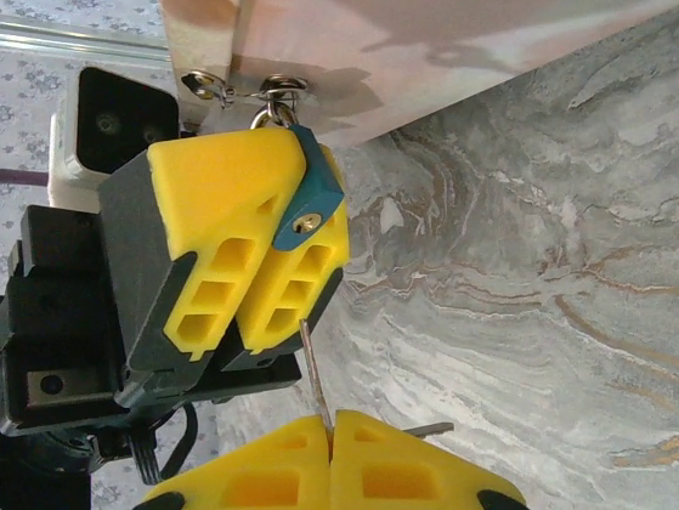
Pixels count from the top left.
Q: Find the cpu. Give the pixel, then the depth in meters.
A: not in view
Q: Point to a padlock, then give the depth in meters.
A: (309,187), 0.12 m
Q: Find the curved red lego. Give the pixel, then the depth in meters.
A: not in view
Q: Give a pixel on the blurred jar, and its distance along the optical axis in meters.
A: blurred jar not visible
